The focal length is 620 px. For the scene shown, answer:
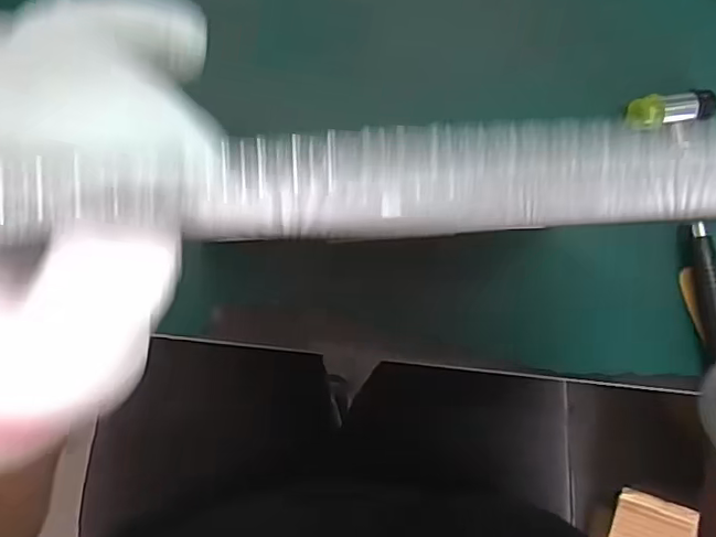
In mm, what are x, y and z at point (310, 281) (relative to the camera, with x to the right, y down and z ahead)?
(-35, 10, 456)

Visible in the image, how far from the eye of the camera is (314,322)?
0.449 metres

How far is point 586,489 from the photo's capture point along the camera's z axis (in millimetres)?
1121

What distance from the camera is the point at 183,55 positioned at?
0.153m

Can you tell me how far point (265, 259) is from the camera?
45.1cm

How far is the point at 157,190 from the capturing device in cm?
13.6

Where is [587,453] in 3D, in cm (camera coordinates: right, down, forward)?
(42.2, 34.1, 111.8)

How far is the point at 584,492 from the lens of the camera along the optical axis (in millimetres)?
1129

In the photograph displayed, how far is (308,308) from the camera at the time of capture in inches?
17.83

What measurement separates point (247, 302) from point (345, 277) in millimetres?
74

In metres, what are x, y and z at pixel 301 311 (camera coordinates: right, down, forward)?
(-0.041, 0.032, 0.451)

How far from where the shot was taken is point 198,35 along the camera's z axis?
155 millimetres

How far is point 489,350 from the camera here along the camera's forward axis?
1.488 ft
